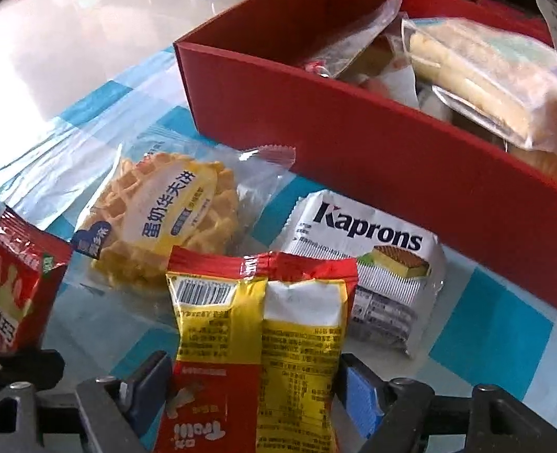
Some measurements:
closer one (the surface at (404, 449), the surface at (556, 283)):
The surface at (404, 449)
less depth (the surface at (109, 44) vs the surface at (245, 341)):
The surface at (245, 341)
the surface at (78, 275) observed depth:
7.4 inches
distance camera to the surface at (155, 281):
6.5 inches
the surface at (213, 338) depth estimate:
4.8 inches
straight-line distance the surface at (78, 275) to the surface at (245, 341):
4.6 inches
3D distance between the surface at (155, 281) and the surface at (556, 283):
7.5 inches
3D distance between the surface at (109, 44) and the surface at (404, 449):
44.9 inches
